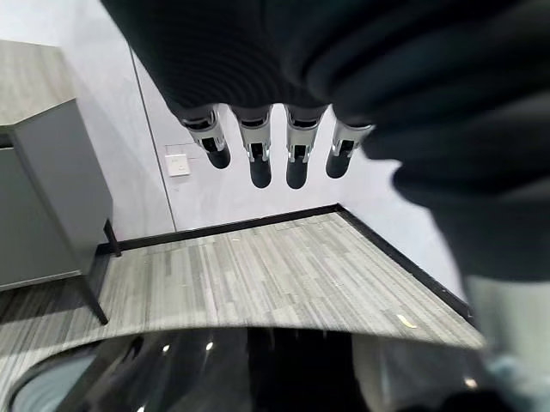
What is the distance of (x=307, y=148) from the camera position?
165mm

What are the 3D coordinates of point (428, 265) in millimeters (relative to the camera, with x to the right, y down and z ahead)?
(469, 141, 854)

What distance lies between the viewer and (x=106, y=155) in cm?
84.5

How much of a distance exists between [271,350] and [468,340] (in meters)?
0.772

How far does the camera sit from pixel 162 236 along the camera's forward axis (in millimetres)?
995

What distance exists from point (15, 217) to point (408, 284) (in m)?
1.013

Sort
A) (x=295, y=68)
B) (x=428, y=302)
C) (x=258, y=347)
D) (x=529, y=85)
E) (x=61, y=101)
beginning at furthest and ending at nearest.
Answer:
(x=428, y=302) > (x=61, y=101) > (x=258, y=347) > (x=295, y=68) > (x=529, y=85)

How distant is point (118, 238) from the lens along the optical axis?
3.160 feet

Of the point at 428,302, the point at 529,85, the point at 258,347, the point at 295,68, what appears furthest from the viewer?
the point at 428,302

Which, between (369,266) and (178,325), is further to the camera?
(369,266)

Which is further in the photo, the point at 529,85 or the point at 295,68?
the point at 295,68

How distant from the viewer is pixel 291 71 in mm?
66

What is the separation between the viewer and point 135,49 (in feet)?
0.245

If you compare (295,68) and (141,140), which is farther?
(141,140)

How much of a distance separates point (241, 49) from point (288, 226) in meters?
1.051

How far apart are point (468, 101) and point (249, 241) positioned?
3.255 feet

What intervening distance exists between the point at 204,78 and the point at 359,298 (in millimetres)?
850

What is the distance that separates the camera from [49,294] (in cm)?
81.9

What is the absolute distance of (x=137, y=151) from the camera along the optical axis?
862 mm

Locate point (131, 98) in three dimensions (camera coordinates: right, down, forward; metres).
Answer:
(-0.445, -0.367, 0.797)

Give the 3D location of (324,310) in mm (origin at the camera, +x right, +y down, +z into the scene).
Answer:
(129, 265, 798)

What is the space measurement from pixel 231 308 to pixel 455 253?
780mm

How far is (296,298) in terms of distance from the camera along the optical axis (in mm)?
831
